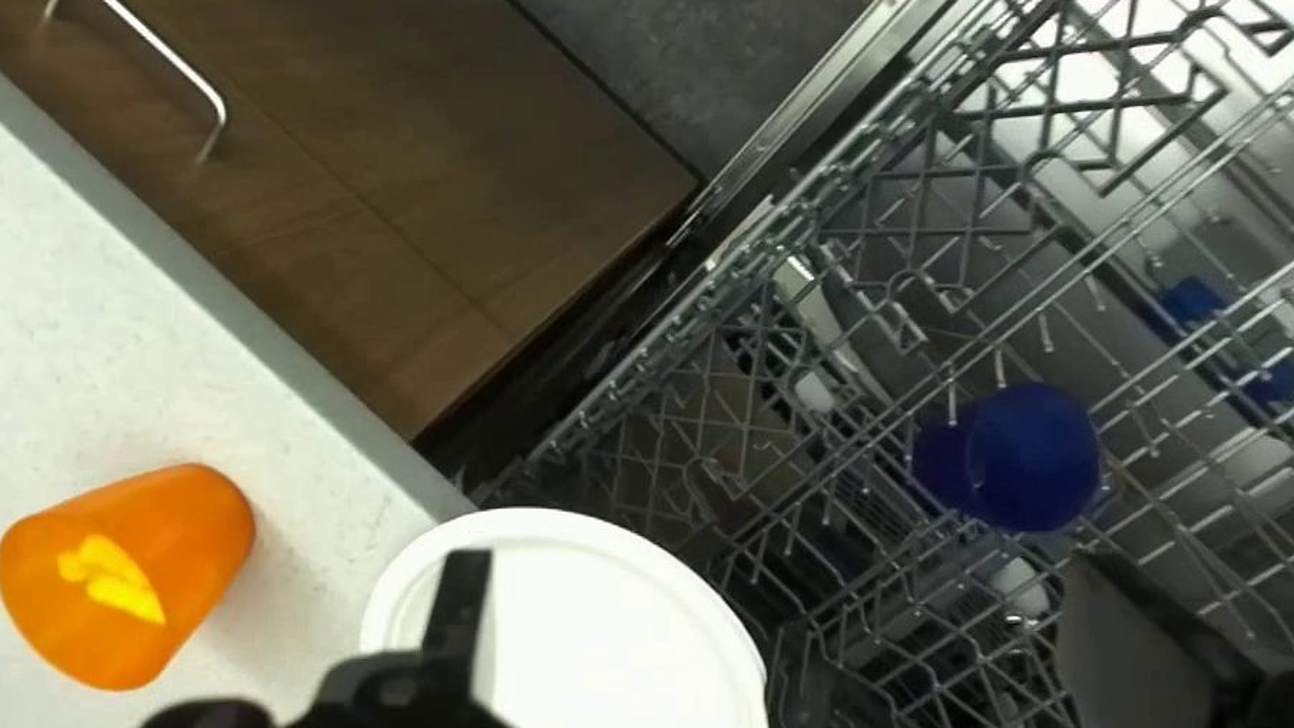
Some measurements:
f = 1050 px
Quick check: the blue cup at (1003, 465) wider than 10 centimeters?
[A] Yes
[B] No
[B]
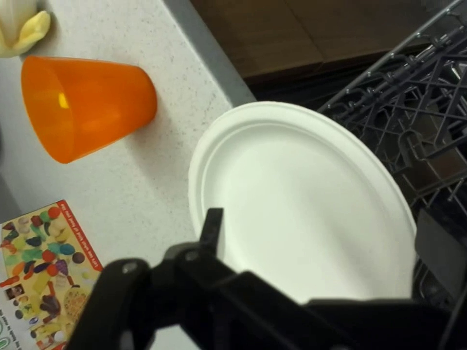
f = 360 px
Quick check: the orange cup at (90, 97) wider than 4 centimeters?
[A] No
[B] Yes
[B]
